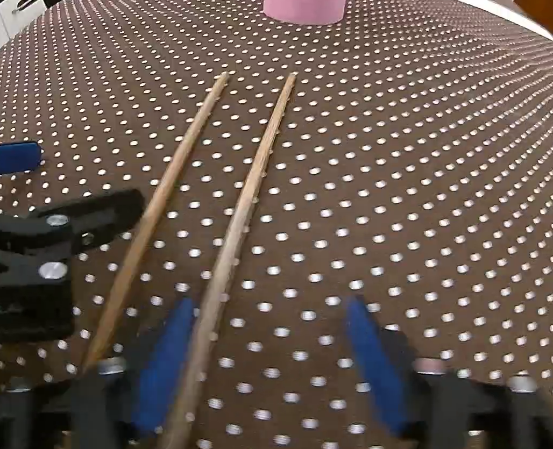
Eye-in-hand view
How much depth separates pixel (200, 344) from pixel (76, 9)? Round it.
roughly 20 centimetres

How much depth separates pixel (238, 211) from pixel (248, 122)? Round it.
roughly 4 centimetres

How much depth separates pixel (278, 93) from pixel (23, 66)? Round it.
roughly 4 centimetres

Quick one: depth of pixel (425, 89)? Round it.
roughly 21 centimetres

how far pixel (76, 9) from pixel (425, 89)
Round it.
roughly 43 centimetres

How far apart, point to point, are pixel (248, 122) and pixel (200, 344)? Round it.
roughly 12 centimetres

Kindly provide the distance between pixel (238, 211) and pixel (23, 66). Round it.
roughly 30 centimetres

